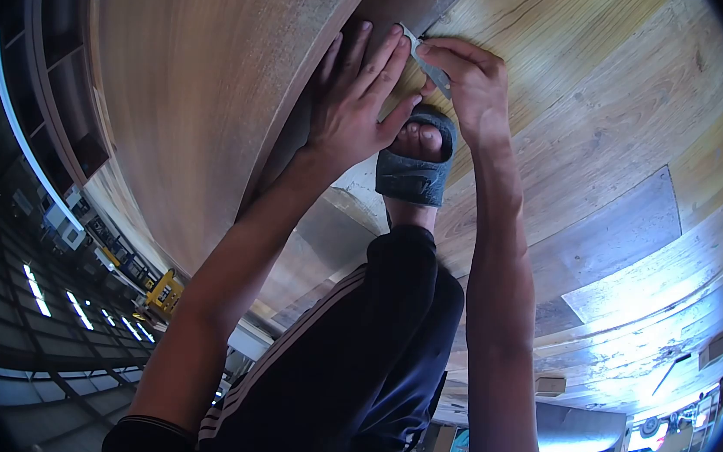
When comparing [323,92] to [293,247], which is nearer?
[323,92]

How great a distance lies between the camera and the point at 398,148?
14.63 inches

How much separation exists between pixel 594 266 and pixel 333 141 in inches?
21.86

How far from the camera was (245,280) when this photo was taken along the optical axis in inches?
11.51

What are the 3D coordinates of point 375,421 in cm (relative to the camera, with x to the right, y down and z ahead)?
(2.4, 34.6, 37.9)

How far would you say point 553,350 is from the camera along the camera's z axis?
2.302ft

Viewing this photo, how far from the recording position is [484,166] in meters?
0.253

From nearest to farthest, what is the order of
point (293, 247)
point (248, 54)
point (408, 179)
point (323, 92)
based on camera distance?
point (248, 54), point (323, 92), point (408, 179), point (293, 247)

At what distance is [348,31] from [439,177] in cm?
23.1

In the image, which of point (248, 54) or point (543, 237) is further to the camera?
point (543, 237)

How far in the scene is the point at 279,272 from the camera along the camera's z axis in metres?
1.070

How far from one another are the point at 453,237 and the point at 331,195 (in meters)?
0.267

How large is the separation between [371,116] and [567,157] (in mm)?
289

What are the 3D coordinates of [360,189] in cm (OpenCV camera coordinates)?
(-0.2, -7.2, 52.1)

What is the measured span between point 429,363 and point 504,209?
1.109 ft

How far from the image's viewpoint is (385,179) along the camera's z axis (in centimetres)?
40.3

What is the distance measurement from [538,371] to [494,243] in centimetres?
111.2

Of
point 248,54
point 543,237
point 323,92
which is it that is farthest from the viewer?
point 543,237

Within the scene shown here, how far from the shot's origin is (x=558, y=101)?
245mm

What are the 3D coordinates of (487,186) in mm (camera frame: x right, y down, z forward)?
(135, -42, 261)

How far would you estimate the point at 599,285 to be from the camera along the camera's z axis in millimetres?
415

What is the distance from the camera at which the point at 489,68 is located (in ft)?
0.690

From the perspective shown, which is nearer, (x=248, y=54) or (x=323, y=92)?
(x=248, y=54)
